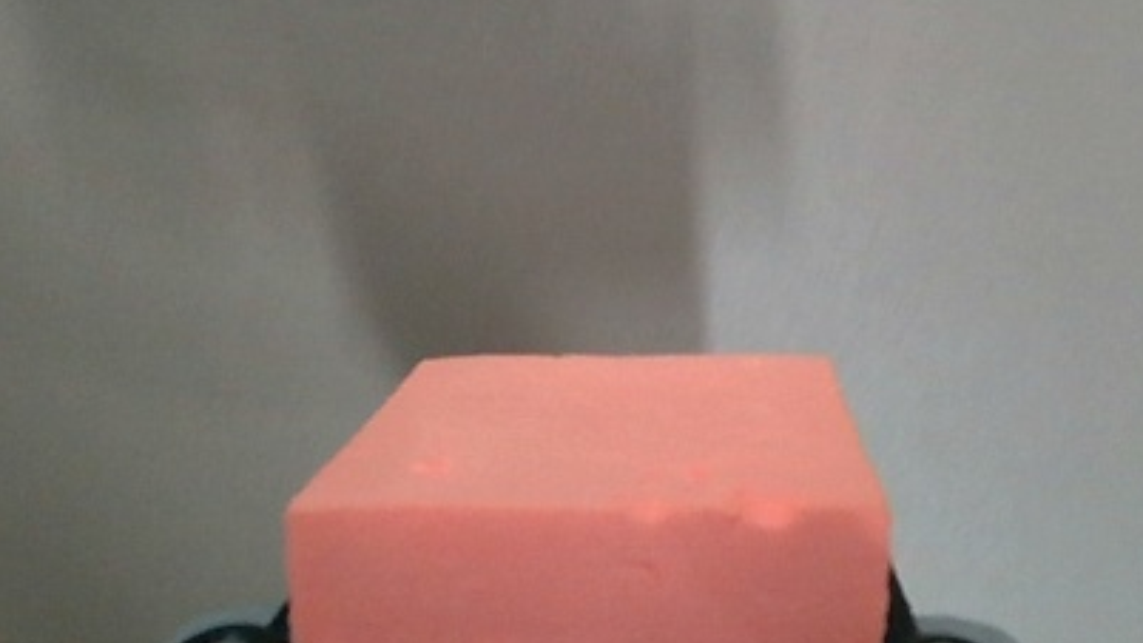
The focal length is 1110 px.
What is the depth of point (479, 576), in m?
0.111
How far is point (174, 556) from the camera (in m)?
0.237
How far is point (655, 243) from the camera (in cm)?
23.3
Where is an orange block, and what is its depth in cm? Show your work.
Location: (592, 578)
Opposite edges: (291, 598), (885, 598)
Size in pixels = 885 - 291 = 594 px
True size ≈ 6.1 cm
Distance from the camera = focal length · true size / size in pixels = 1110 · 6.1 / 594 = 11.4 cm
